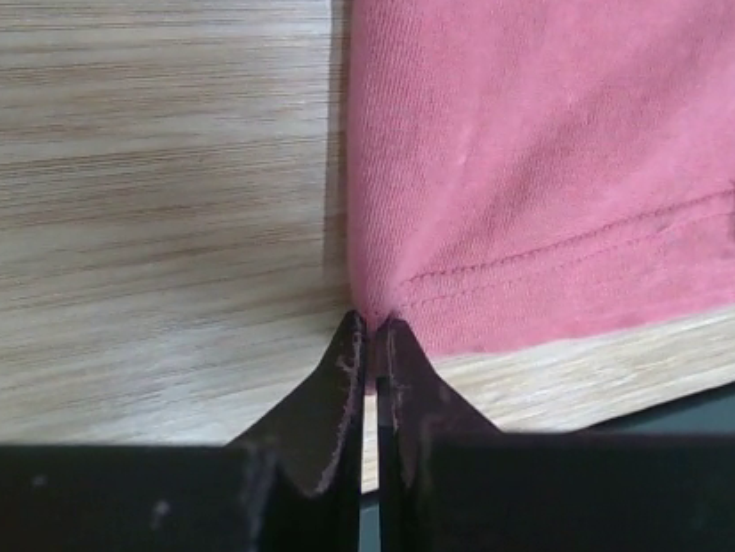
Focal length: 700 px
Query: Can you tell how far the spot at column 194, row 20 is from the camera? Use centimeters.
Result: 10.8
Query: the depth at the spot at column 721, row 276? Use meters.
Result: 0.191
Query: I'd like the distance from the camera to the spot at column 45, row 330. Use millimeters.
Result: 126
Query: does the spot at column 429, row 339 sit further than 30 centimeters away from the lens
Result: no
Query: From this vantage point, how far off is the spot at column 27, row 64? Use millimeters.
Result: 103
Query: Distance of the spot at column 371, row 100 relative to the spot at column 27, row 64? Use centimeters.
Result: 5.5
